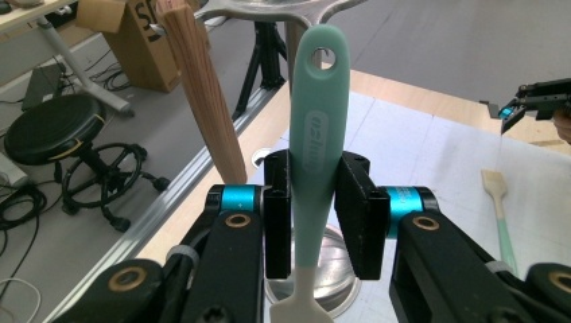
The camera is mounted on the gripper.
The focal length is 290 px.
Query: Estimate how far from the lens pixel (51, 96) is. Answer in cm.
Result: The depth at pixel (51, 96) is 166.7 cm.
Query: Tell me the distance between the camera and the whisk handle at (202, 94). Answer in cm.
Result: The range from the camera to the whisk handle at (202, 94) is 12.8 cm.
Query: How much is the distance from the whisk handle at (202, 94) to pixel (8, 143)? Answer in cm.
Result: The vector from the whisk handle at (202, 94) to pixel (8, 143) has a length of 115.1 cm.
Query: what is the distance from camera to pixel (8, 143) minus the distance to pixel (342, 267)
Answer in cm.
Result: Along the viewing axis, pixel (8, 143) lies beyond pixel (342, 267) by 49.6 cm.
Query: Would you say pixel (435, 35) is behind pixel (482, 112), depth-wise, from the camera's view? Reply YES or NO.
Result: YES
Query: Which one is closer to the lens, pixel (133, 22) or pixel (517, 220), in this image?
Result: Comparing pixel (133, 22) and pixel (517, 220), the smaller distance from the camera belongs to pixel (517, 220).
